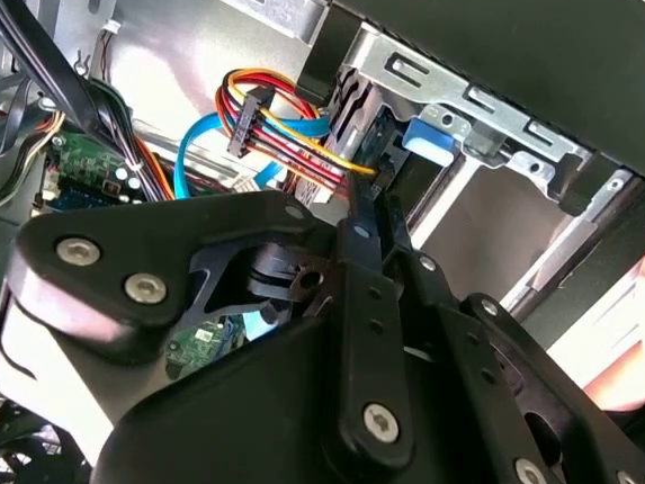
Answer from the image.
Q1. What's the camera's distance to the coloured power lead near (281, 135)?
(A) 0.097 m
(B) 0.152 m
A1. B

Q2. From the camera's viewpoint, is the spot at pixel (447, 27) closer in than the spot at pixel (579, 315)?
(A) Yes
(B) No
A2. A

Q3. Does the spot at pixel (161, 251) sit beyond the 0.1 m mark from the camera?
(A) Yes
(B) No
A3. B

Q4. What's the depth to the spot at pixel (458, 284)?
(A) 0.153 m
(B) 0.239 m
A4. B

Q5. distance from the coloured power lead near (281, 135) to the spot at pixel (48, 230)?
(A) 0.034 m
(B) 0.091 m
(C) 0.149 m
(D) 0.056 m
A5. B

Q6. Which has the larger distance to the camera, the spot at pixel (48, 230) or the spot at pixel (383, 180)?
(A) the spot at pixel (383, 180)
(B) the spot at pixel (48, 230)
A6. A

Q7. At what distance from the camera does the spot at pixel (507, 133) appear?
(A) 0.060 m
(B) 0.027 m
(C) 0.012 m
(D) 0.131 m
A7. D

